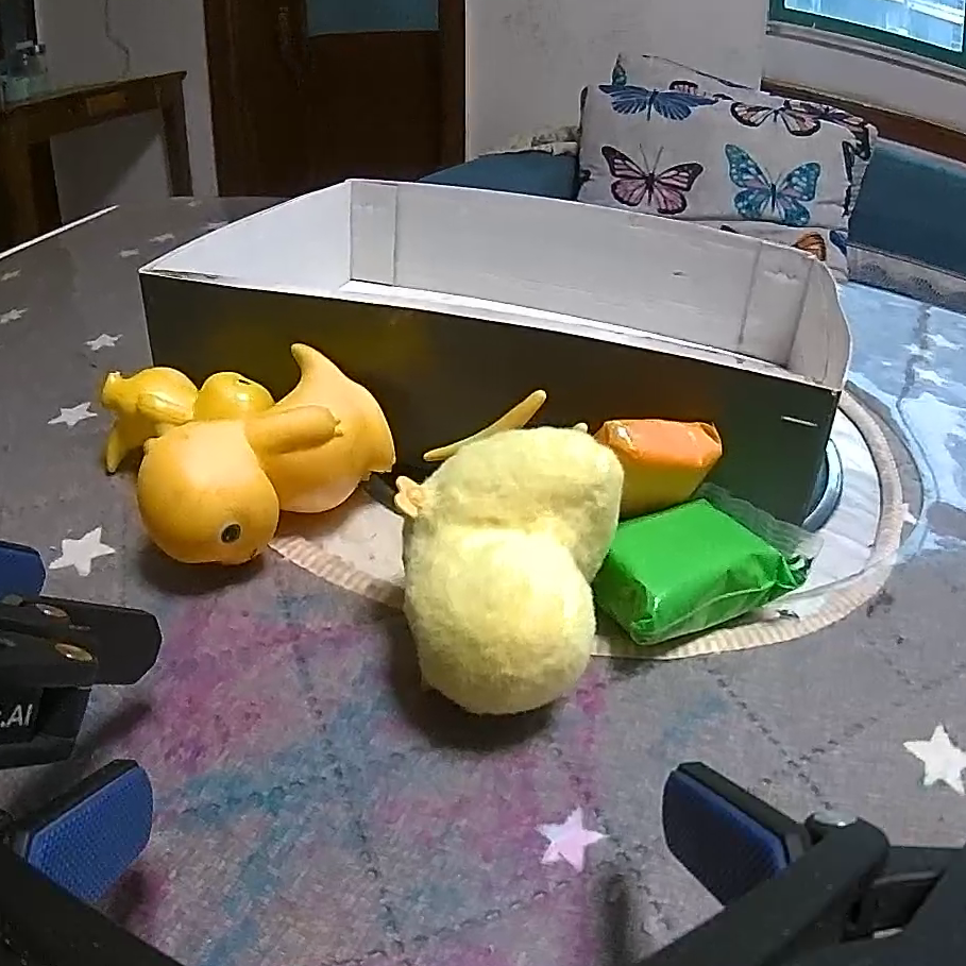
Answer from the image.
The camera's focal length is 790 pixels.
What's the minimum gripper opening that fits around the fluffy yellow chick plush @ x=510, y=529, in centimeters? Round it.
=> Best guess: 5 centimeters.
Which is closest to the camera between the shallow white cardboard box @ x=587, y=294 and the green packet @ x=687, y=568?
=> The green packet, it seems.
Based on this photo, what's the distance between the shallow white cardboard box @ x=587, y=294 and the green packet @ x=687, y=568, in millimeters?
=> It's about 256 millimeters.
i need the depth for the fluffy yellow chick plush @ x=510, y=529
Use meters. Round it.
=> About 0.20 meters.
